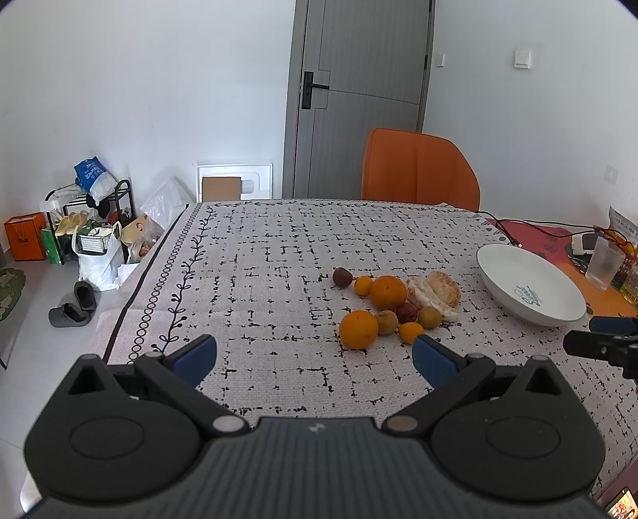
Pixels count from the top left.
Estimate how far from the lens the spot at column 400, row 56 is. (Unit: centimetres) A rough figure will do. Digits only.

145

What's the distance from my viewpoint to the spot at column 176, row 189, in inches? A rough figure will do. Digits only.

59

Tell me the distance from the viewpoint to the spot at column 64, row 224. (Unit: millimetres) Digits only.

1395

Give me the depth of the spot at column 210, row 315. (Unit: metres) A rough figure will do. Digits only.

0.30

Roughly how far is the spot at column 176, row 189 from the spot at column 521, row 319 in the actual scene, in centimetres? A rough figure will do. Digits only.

167

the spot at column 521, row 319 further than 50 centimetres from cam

no

